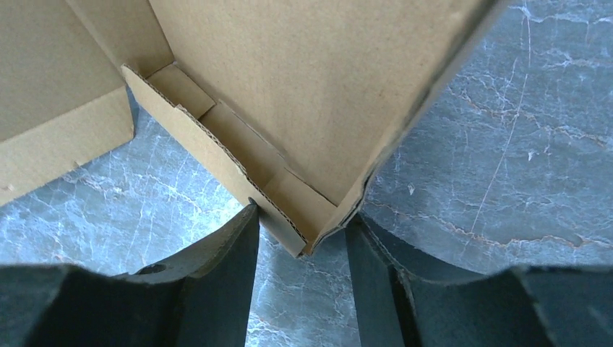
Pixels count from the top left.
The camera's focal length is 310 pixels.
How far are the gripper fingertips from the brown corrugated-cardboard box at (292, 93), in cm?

about 6.1 centimetres

